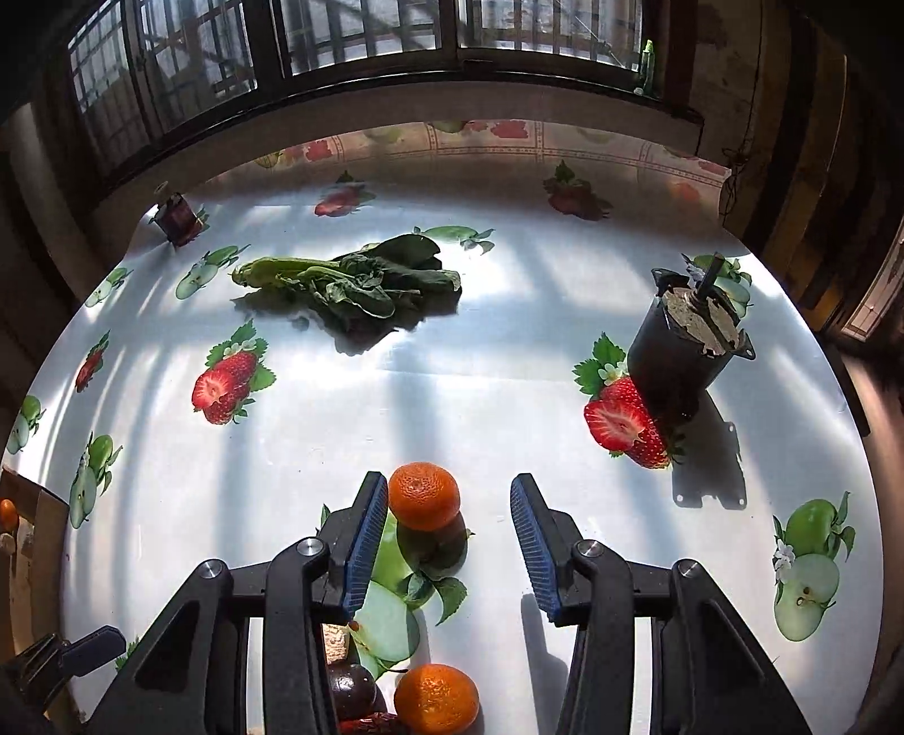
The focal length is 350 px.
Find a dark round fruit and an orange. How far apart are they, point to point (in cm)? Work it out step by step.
Dark round fruit: pixel (343, 674), depth ≈ 9.8 cm
Orange: pixel (425, 501), depth ≈ 13.4 cm
Gap across the image ≈ 7.5 cm
Depth gap = 13.4 − 9.8 = 3.6 cm
Straight-line distance = √(gap across the image² + depth gap²) = √(7.5² + 3.6²) = 8.3 cm
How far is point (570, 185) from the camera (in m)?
0.32
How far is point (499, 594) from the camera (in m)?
0.13
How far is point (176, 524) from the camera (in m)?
0.15
